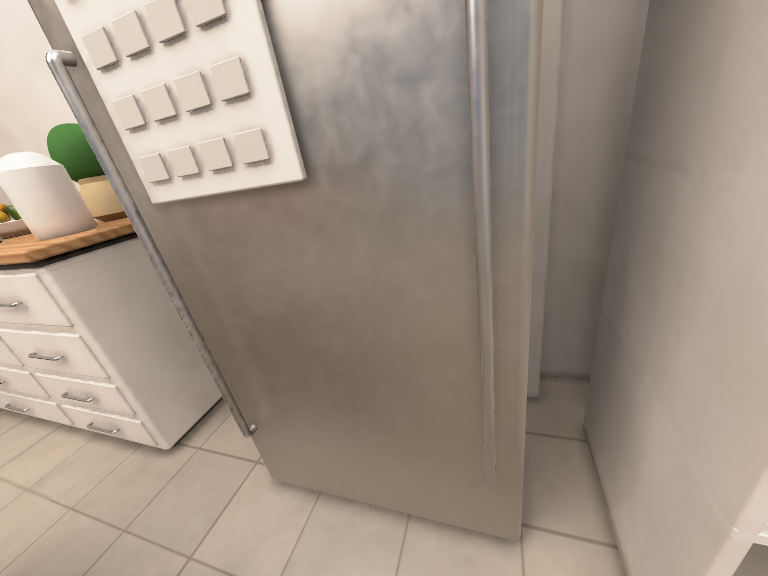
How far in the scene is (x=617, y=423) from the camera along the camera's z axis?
2.407 ft

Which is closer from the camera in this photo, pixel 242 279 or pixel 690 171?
pixel 690 171

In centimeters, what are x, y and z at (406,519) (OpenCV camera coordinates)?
(6.5, 67.2, 87.6)

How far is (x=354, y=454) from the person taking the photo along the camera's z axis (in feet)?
2.695

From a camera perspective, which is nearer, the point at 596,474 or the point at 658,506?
the point at 658,506

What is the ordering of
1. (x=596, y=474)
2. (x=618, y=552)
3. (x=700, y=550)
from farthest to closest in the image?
1. (x=596, y=474)
2. (x=618, y=552)
3. (x=700, y=550)

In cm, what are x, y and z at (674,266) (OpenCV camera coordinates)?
(47.4, -3.5, 49.2)

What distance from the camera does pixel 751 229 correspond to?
344mm

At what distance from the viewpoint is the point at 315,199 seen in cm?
51.1

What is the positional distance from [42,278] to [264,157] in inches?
37.49

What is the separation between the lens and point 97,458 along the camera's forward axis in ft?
4.193

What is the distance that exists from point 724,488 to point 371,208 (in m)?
0.610

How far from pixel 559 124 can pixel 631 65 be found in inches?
7.50

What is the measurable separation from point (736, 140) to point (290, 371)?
2.783ft

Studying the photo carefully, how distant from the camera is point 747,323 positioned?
0.351 m

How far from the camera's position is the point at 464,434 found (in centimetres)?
65.7

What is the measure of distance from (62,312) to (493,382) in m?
1.280

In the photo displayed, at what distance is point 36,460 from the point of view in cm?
132.6

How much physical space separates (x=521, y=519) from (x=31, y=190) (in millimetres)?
1730

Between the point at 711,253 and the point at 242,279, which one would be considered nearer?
the point at 711,253

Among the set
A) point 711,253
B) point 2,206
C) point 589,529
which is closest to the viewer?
point 711,253

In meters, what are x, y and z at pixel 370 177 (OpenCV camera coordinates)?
(-0.021, -0.170, 0.465)

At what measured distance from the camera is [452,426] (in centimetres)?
65.7
